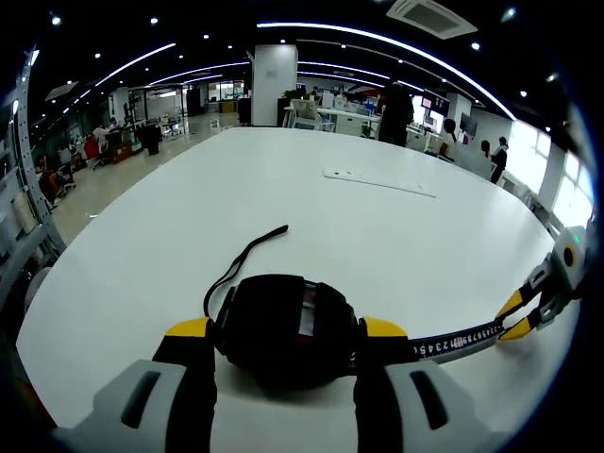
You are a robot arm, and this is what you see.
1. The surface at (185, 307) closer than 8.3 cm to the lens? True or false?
False.
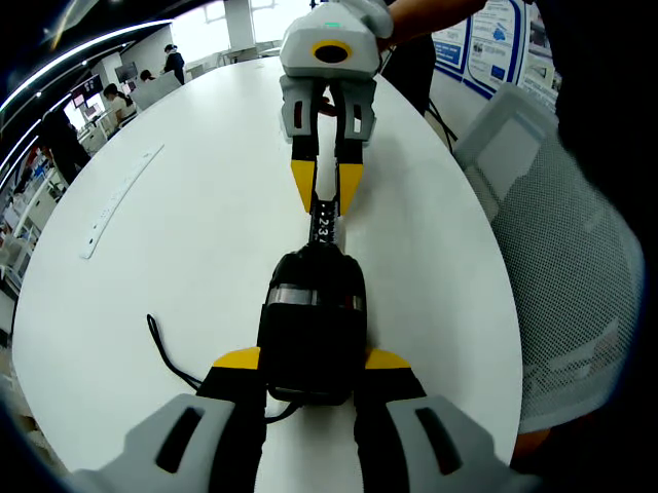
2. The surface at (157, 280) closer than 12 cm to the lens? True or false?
False.
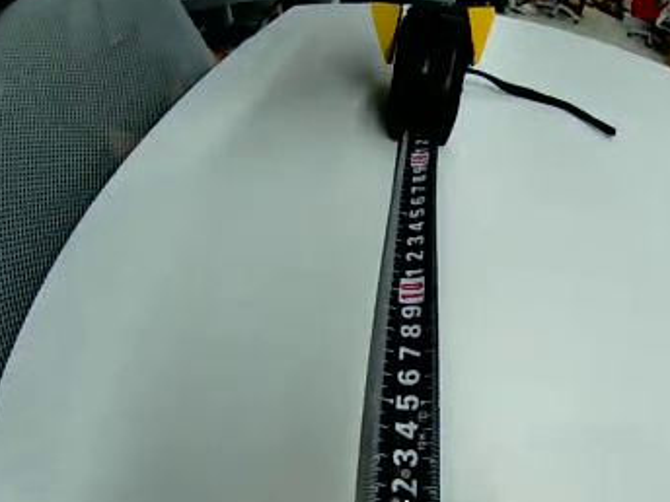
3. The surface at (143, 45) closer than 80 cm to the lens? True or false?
True.
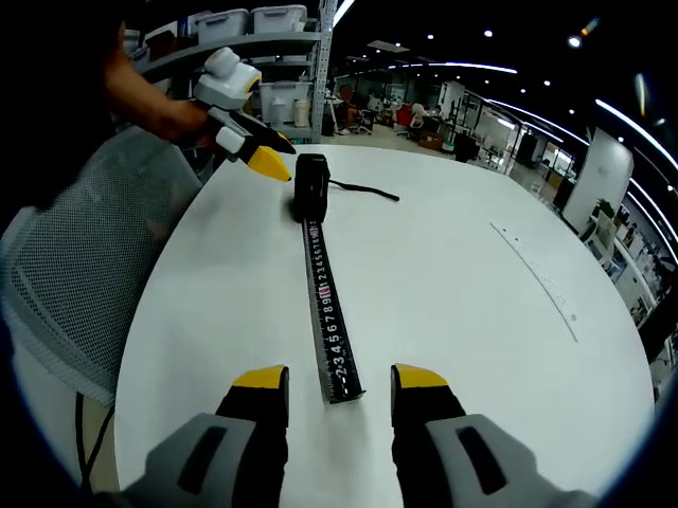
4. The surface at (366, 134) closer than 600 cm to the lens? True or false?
True.
